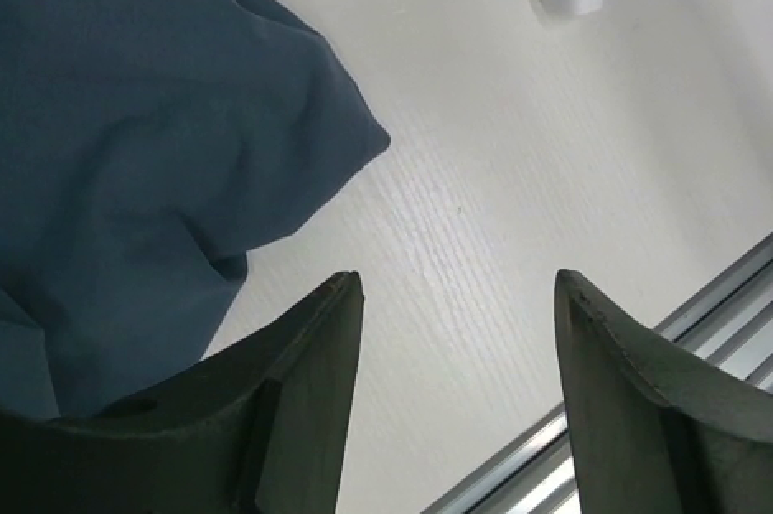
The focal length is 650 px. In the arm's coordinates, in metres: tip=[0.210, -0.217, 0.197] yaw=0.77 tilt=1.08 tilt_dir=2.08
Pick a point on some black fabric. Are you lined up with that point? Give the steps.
Black fabric: at (134, 121)
Where the gripper would land, going straight down: (302, 294)
Error right in the image ≈ -0.077 m
Error up in the image ≈ 0.070 m
Image right, in the arm's axes = (cos(yaw), sin(yaw)) = (cos(0.77), sin(0.77)) = (0.718, 0.696)
Image up, in the arm's axes = (-sin(yaw), cos(yaw)) = (-0.696, 0.718)
Move = error right × image right + error up × image up = -0.077 × (0.718, 0.696) + 0.070 × (-0.696, 0.718) = (-0.104, -0.003) m
New position = tip + move = (0.210, -0.217) + (-0.104, -0.003) = (0.106, -0.220) m
Distance to move = √((-0.104)² + (-0.003)²) = 0.104 m
Lined up (within 0.02 m)? 0.104 ≥ 0.02, so no
